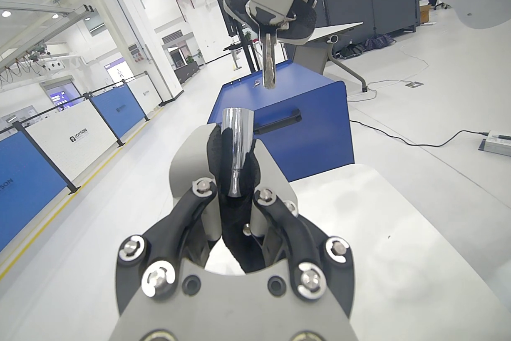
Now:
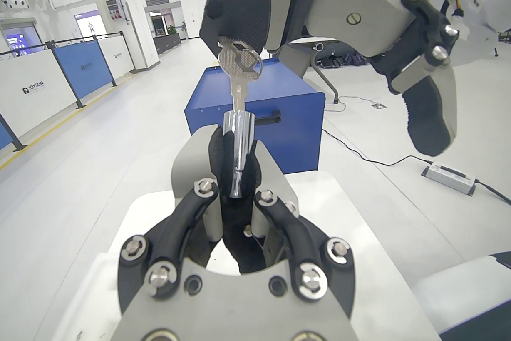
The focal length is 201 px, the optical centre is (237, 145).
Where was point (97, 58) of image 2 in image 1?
[129, 99]
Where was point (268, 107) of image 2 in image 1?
[286, 108]
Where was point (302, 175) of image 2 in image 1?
[338, 171]
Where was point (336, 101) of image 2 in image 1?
[364, 90]
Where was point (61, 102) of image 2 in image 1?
[104, 144]
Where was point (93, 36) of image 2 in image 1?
[123, 81]
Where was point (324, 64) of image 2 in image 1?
[344, 55]
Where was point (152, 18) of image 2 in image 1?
[171, 53]
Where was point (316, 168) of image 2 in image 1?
[352, 162]
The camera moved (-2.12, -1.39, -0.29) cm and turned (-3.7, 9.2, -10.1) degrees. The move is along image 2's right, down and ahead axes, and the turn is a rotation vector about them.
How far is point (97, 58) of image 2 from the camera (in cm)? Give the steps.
Same point in image 1: (129, 99)
Lens distortion: too large to triangulate
Depth by eye: about 429.5 cm
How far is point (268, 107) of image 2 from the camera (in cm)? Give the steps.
Same point in image 1: (286, 108)
Lens distortion: small
Without the rotation = (286, 108) rotated by (3.7, -9.2, 10.1) degrees = (260, 102)
Shift in x = 260 - 268 = -8 px, too small to triangulate
Depth by eye: about 56.9 cm
